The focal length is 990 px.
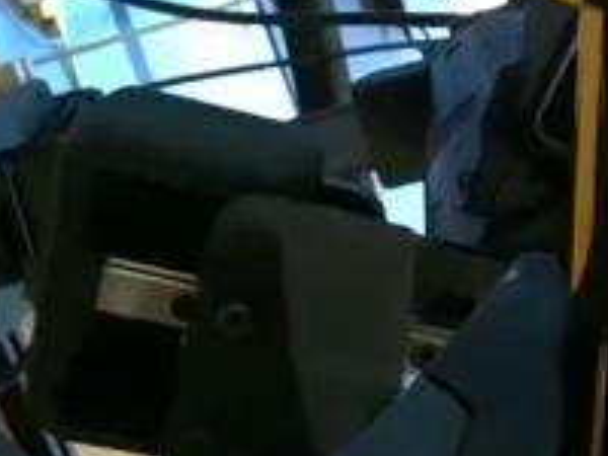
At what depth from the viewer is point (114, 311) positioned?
172mm

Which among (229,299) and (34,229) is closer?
(229,299)

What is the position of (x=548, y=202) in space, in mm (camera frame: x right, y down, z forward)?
(50, -5, 197)

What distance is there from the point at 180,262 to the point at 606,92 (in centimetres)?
10.3

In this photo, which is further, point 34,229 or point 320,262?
point 34,229

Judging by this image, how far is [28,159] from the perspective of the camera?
0.53m

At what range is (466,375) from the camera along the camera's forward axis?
0.248 ft

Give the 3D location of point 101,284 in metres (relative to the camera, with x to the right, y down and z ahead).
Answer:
(-0.032, 0.009, 0.171)

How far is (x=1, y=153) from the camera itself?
62.9 cm

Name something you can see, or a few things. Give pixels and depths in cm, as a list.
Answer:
- slim stem (600,147): 8.1 cm

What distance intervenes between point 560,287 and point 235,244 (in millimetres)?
72

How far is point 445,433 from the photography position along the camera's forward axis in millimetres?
67

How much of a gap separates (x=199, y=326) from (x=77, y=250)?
0.085ft

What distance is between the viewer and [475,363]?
0.253ft

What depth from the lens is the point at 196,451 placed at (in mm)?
163

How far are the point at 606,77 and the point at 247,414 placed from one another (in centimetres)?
9.4

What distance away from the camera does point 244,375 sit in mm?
156
